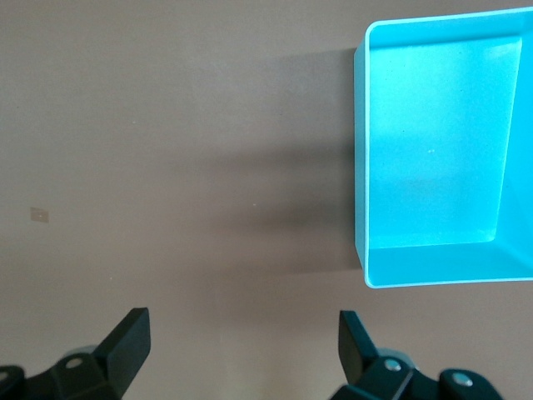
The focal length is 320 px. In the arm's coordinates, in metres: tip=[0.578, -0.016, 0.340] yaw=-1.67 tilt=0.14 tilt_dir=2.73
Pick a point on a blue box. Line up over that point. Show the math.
Blue box: at (445, 82)
Going straight down, the gripper lands at: (268, 185)
Error right in the image ≈ 0.249 m
Error up in the image ≈ 0.146 m
Image right, in the arm's axes = (cos(yaw), sin(yaw)) = (cos(-1.67), sin(-1.67)) = (-0.099, -0.995)
Image up, in the arm's axes = (-sin(yaw), cos(yaw)) = (0.995, -0.099)
Move = error right × image right + error up × image up = 0.249 × (-0.099, -0.995) + 0.146 × (0.995, -0.099) = (0.121, -0.262) m
Goal = tip + move = (0.578, -0.016) + (0.121, -0.262) = (0.699, -0.278) m
Length of the move = √(0.121² + (-0.262)²) = 0.289 m
Lined up to begin with (within 0.02 m)? 0.289 ≥ 0.02, so no
